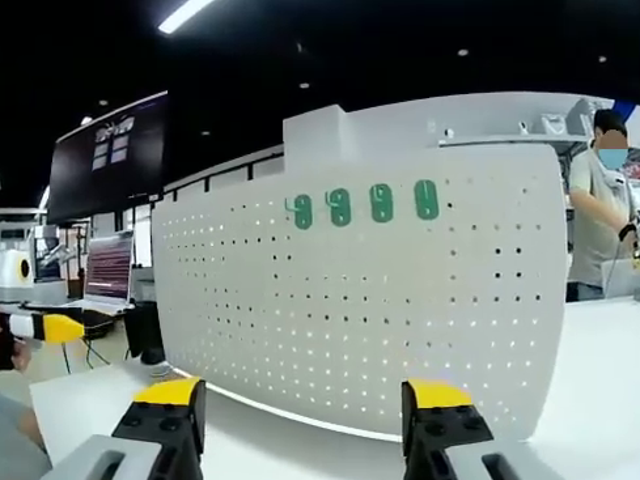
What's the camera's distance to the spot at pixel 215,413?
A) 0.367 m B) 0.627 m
A)
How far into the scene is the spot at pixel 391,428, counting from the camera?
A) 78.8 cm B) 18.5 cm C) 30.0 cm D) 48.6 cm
C)
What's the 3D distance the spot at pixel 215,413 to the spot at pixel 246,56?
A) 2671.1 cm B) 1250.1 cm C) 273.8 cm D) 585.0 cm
C)
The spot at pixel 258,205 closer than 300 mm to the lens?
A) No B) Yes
A)
